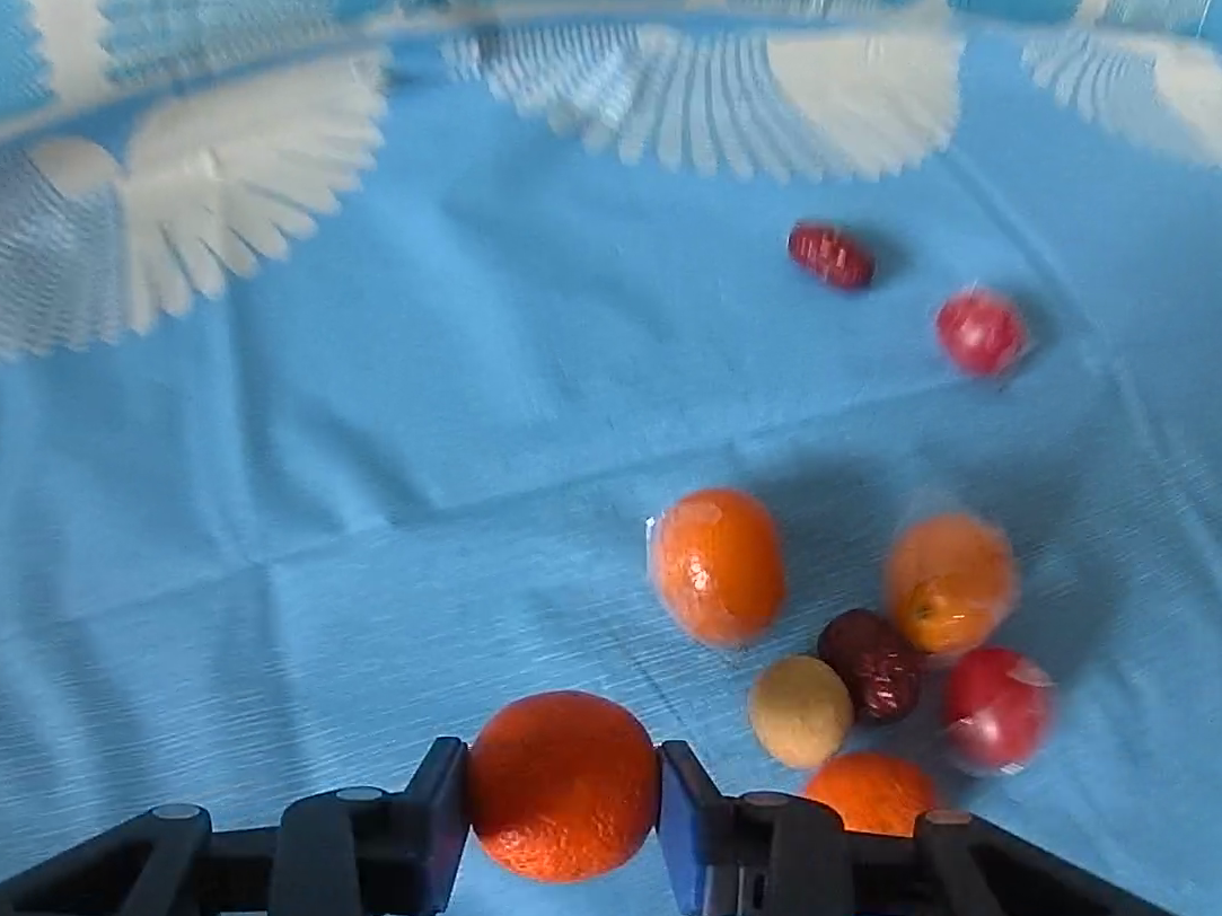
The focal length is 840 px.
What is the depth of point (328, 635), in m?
0.22
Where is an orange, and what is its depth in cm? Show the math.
Pixel: (562, 778)
Edges: (563, 692), (563, 881)
Span in the image = 881 - 692 = 189 px
True span ≈ 3.1 cm
Distance = focal length * true span / span in the image = 840 * 3.1 / 189 = 13.8 cm
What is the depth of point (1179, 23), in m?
0.40
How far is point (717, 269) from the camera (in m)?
0.28
